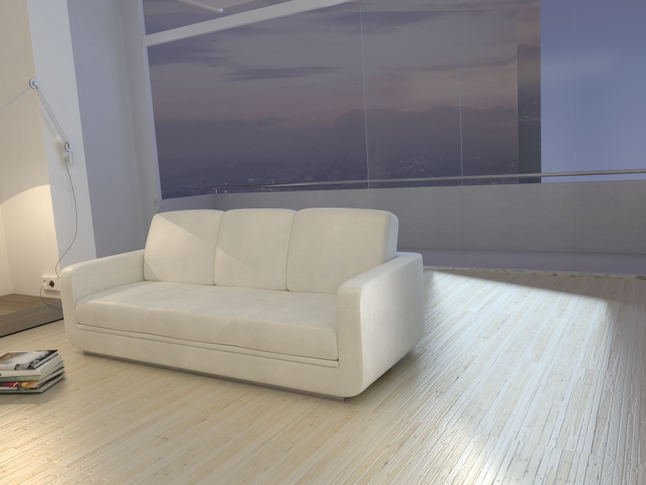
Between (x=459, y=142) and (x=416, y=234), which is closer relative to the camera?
(x=459, y=142)

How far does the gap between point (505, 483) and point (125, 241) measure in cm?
641

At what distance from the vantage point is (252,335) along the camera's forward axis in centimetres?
282

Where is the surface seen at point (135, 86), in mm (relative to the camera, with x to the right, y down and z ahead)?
(-2445, -2041, 7313)

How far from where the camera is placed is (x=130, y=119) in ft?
24.4

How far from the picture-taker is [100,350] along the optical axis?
11.4 ft

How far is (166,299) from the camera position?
3.35m

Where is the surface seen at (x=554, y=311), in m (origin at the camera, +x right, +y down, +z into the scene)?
(1.63, 0.48, 3.93)

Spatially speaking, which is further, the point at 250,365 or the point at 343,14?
the point at 343,14

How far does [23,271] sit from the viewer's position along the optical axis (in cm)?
475

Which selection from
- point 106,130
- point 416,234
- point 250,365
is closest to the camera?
point 250,365

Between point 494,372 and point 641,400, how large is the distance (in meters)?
0.67

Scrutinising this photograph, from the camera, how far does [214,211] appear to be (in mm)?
3778

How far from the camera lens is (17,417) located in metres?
2.70

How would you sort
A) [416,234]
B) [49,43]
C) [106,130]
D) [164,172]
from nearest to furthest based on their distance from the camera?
[49,43]
[416,234]
[106,130]
[164,172]

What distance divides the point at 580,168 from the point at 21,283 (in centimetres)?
492

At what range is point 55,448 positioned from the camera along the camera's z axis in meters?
2.35

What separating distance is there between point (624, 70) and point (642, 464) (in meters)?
3.64

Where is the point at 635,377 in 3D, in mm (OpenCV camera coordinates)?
(1521, 659, 2723)

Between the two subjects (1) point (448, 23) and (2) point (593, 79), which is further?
(1) point (448, 23)

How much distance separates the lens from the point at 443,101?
5351 mm

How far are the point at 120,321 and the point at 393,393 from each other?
1676 millimetres

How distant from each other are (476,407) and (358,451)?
2.12 ft
